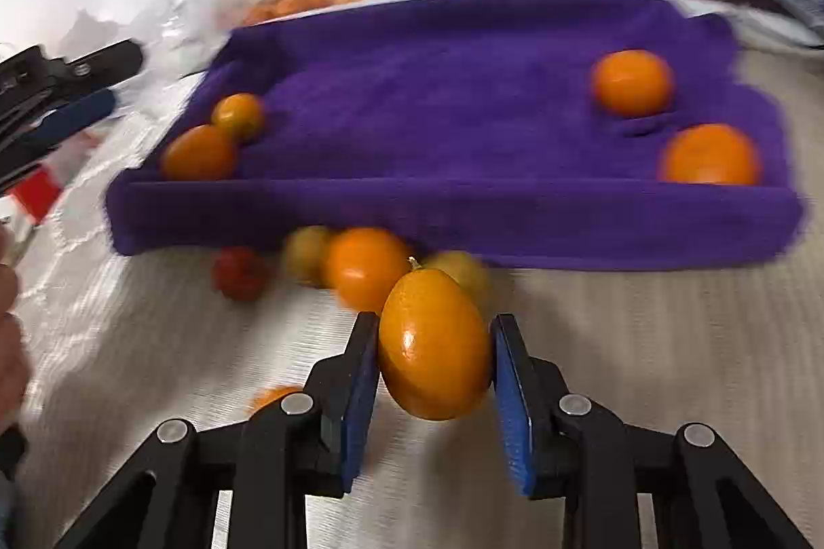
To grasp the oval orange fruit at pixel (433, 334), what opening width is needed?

2.8 cm.

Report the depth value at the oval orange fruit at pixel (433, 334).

9.9 cm.

